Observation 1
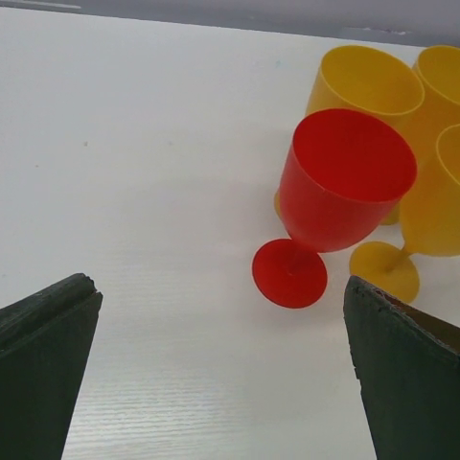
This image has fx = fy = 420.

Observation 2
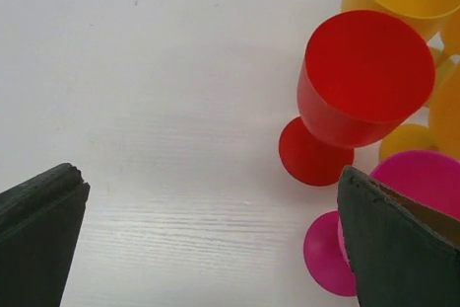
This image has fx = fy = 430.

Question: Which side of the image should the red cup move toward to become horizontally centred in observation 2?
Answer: left

